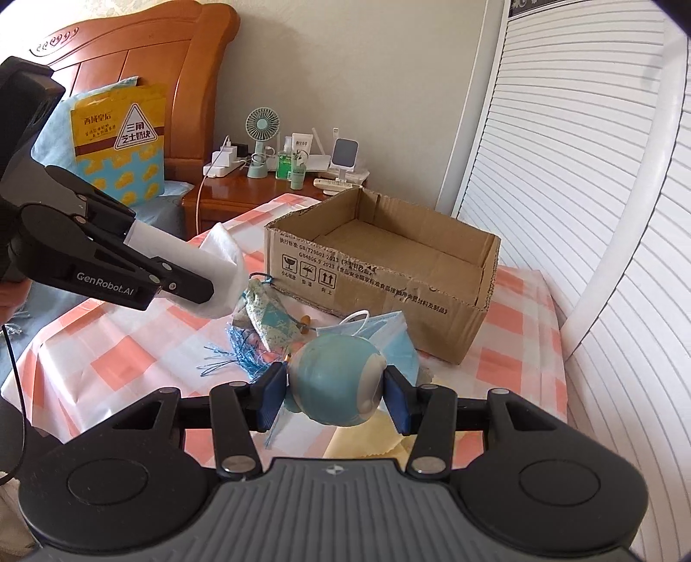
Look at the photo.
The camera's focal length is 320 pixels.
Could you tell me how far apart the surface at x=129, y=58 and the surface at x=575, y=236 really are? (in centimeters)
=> 133.6 centimeters
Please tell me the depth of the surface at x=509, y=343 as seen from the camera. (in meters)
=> 0.364 meters
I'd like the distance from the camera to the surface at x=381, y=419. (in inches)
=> 9.3 inches
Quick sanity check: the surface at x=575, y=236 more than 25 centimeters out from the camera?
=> yes
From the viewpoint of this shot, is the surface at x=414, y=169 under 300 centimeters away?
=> yes
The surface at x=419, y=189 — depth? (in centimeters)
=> 109.1 centimeters
